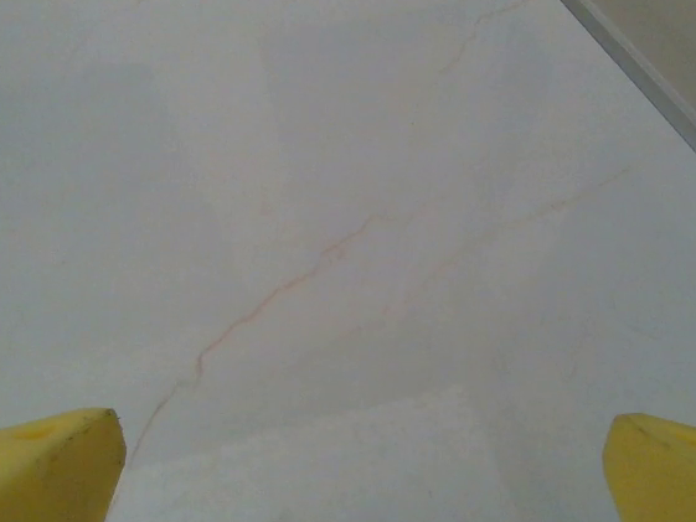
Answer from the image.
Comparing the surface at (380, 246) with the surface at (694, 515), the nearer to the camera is the surface at (694, 515).
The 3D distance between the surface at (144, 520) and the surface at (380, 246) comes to 146mm.
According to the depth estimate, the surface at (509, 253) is 227mm from the camera.
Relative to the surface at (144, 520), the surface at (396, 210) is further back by 70mm.
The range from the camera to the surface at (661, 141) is 260mm.
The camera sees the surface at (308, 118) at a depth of 284mm.
